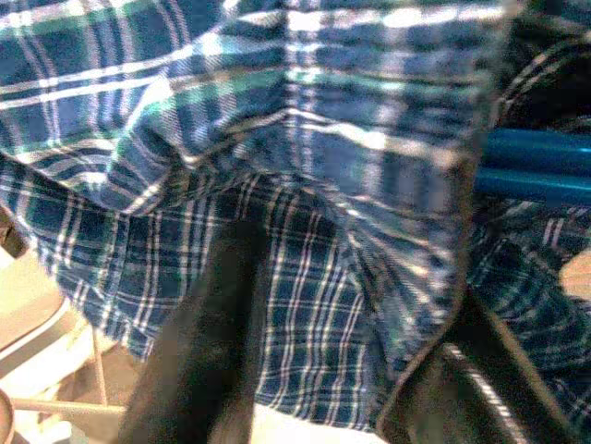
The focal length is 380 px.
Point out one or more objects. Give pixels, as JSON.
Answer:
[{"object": "blue bar", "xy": [536, 166]}]

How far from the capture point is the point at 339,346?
5.52 inches

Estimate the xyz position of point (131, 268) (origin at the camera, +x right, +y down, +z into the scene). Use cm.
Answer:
(-5.1, 1.5, 11.4)

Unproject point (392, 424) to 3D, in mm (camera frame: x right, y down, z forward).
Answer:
(18, 39, 72)

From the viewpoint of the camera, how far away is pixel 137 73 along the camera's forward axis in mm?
74

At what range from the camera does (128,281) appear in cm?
11.3

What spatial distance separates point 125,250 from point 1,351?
77.2 cm

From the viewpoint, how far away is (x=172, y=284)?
112 mm

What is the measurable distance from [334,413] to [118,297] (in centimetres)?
9.6

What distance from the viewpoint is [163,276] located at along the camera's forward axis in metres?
0.112

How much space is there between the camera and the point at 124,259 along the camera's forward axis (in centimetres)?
11.4

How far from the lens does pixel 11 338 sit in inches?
27.63

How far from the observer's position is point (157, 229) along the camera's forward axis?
0.111 meters
